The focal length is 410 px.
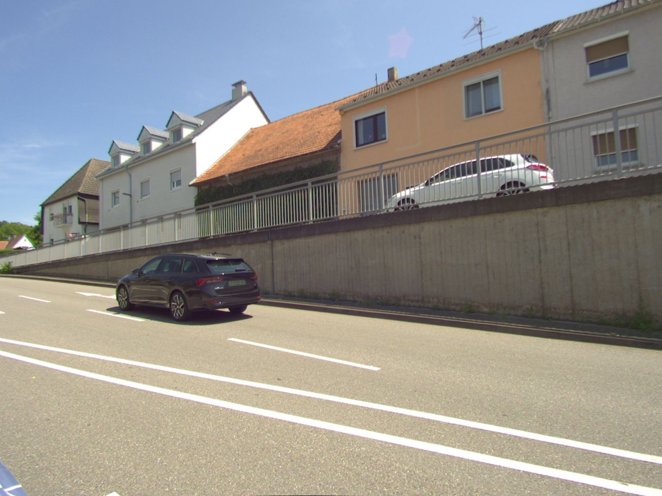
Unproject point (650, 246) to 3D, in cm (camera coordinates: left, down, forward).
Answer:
(-539, -2, 733)

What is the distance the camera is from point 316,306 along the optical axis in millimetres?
10363

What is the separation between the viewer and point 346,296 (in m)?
11.1

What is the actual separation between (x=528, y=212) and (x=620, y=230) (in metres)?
1.51

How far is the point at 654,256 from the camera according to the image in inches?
287

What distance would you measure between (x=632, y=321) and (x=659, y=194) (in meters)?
2.13

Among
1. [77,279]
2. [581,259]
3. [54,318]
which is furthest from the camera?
[77,279]

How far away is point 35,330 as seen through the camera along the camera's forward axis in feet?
25.3

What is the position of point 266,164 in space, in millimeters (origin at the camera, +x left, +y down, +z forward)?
(3480, -4341, 21980)

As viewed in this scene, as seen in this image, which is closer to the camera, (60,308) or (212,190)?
(60,308)

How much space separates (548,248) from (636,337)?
2.11 metres

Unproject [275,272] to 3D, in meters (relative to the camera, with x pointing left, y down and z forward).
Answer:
(1.12, 0.48, 8.27)

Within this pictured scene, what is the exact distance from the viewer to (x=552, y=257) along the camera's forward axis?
27.0ft

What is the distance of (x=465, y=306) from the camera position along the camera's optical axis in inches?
359

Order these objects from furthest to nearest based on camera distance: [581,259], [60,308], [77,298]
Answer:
[77,298], [60,308], [581,259]

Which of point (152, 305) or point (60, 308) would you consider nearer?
point (152, 305)

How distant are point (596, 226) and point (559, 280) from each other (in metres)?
1.14

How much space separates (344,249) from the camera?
11230 millimetres

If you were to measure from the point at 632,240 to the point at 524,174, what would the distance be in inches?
96.6

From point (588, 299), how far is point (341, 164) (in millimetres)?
13792

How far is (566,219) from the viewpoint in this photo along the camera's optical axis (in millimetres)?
8061

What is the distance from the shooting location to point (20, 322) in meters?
8.70
